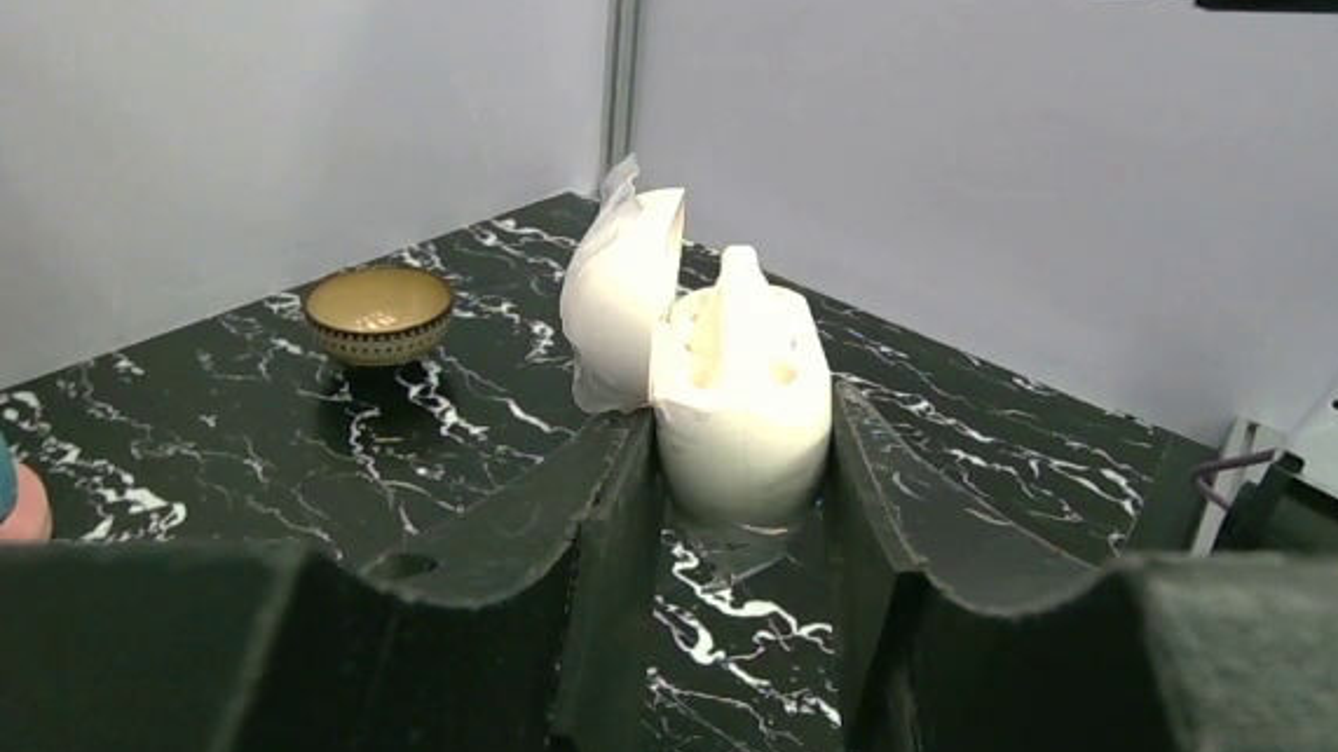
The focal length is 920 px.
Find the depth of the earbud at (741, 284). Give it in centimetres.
13.0cm

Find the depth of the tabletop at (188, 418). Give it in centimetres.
64.5cm

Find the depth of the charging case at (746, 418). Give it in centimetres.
11.4cm

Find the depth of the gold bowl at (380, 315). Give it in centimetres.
72.3cm

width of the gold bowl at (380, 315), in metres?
0.103m

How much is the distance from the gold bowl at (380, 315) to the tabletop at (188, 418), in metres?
0.150m

